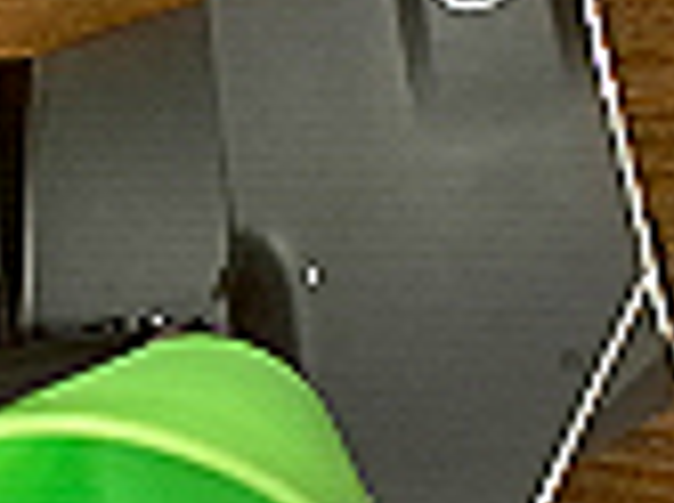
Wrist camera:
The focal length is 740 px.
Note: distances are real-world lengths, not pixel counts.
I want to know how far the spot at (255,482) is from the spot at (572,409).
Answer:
Looks like 325 millimeters.
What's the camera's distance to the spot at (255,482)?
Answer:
Depth: 103 millimeters.
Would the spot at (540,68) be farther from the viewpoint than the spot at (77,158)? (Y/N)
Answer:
N
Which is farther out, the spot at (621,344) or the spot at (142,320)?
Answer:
The spot at (142,320).
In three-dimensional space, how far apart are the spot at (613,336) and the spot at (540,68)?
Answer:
roughly 149 millimeters
